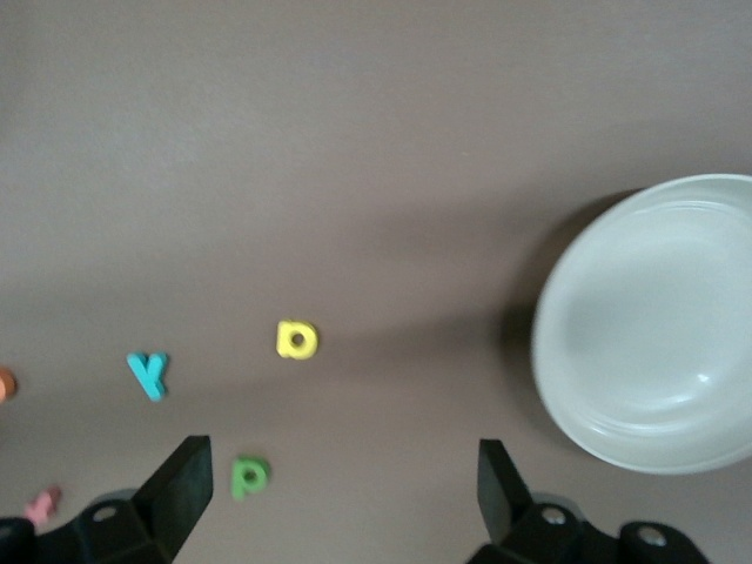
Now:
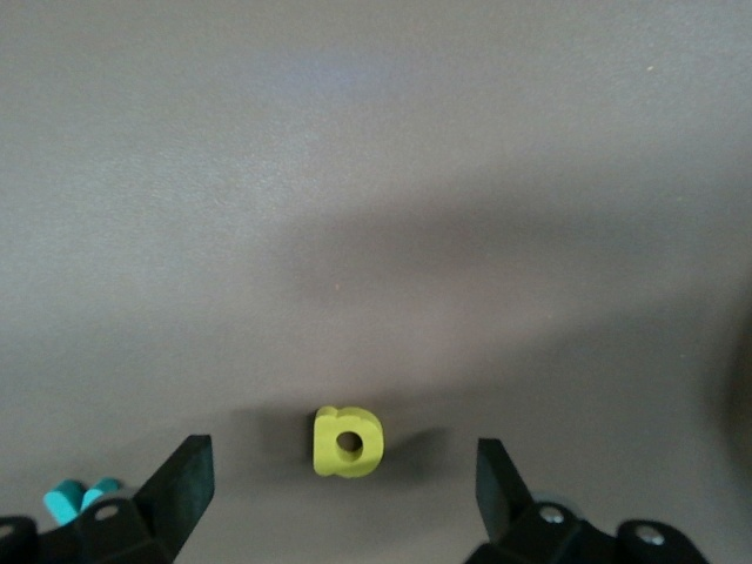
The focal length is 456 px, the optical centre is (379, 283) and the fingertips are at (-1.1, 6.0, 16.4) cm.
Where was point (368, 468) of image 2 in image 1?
[308, 353]
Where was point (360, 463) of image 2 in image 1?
[305, 351]
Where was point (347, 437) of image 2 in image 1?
[297, 336]
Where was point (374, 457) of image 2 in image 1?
[313, 347]
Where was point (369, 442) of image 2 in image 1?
[309, 339]
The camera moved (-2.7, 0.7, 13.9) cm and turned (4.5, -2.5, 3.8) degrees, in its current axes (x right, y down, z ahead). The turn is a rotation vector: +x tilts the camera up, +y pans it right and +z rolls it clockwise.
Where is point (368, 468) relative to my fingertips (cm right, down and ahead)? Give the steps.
Same point in image 1: (308, 353)
Lens distortion: small
Corrected for the turn = (308, 353) rotated by (-4.5, 2.5, -3.8) degrees = (333, 394)
Disparity in y = 394 − 468 = -74 px
Pixels from centre = 394 − 283 = 111 px
Depth = (focal length × move down − pixels from centre × move ahead) / disparity = (456 × 0.7 − 111 × 13.9) / (-74) = (319.2 − 1542.9) / (-74) = -1223.7 / (-74) = 16.5 cm
Right of the camera = (x − centre x) × depth / focal length = (368 − 379) × 16.5 / 456 = -0.4 cm
Down from the camera = (y − centre y) × depth / focal length = (468 − 283) × 16.5 / 456 = 6.7 cm
From the fingertips = (right, down, depth) − fingertips = (-0.4, 6.7, 16.5) − (-1.1, 6.0, 16.4) = (0.7, 0.7, 0.1) cm
Between the fingers? yes
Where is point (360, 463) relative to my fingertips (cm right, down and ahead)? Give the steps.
Same point in image 1: (305, 351)
Lens distortion: small
Corrected for the turn = (305, 351) rotated by (-4.5, 2.5, -3.8) degrees = (330, 392)
Disparity in y = 392 − 463 = -71 px
Pixels from centre = 392 − 283 = 109 px
Depth = (focal length × move down − pixels from centre × move ahead) / disparity = (456 × 0.7 − 109 × 13.9) / (-71) = (319.2 − 1515.1) / (-71) = -1195.9 / (-71) = 16.8 cm
Right of the camera = (x − centre x) × depth / focal length = (360 − 379) × 16.8 / 456 = -0.7 cm
Down from the camera = (y − centre y) × depth / focal length = (463 − 283) × 16.8 / 456 = 6.6 cm
From the fingertips = (right, down, depth) − fingertips = (-0.7, 6.6, 16.8) − (-1.1, 6.0, 16.4) = (0.4, 0.6, 0.4) cm
Between the fingers? yes
